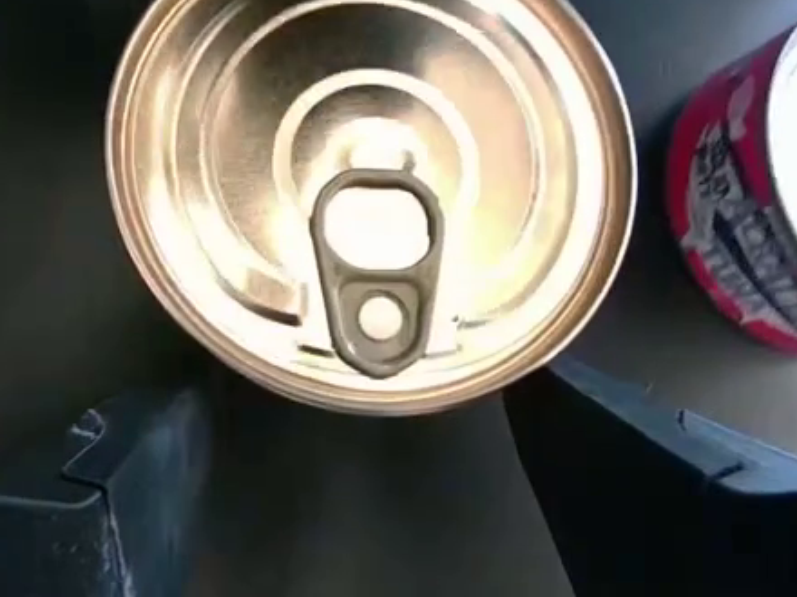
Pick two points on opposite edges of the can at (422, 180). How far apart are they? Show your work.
Physical span ~ 8.7 cm
Opposite edges: (109, 180), (634, 180)
Apparent span = 634 - 109 = 525 px
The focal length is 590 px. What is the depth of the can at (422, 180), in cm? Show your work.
Distance from the camera = focal length * physical span / apparent span = 590 * 8.7 / 525 = 9.8 cm
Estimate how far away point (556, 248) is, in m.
0.10
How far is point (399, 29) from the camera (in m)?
0.10
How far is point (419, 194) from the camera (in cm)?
9.7
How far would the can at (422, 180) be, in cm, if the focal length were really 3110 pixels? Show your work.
Distance from the camera = focal length * physical span / apparent span = 3110 * 8.7 / 525 = 51.5 cm
